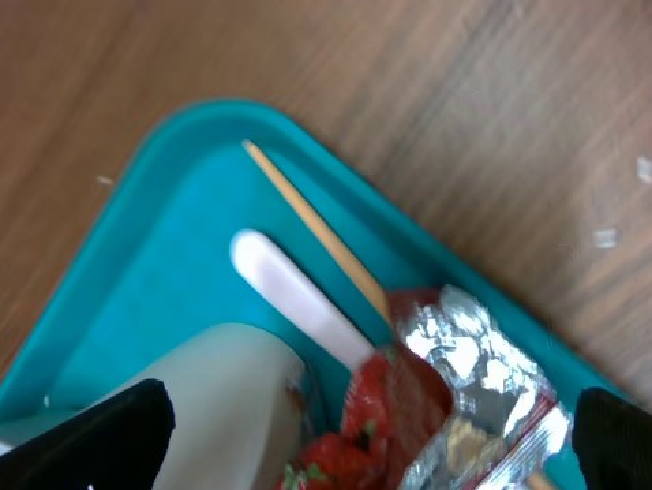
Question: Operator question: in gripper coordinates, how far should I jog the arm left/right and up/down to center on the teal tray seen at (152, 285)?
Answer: 0.098 metres left, 0.030 metres down.

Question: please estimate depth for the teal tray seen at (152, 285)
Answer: 0.197 metres.

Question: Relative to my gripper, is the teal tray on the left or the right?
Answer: Left.

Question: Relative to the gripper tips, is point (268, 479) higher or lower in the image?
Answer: Lower.

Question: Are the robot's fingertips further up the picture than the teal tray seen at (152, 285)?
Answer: No.

